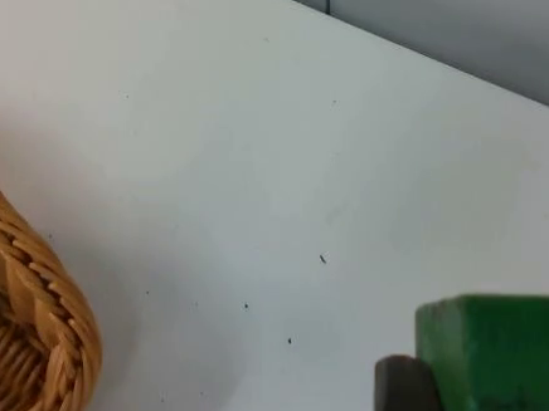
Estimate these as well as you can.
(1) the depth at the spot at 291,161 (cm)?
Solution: 40.2
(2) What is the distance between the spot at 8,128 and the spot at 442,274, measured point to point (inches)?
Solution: 9.5
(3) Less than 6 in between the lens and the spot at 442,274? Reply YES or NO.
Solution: NO.
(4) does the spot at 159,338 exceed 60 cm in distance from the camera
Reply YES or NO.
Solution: NO.
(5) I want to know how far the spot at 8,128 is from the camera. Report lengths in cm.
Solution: 41.8
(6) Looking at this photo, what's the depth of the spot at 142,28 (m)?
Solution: 0.439
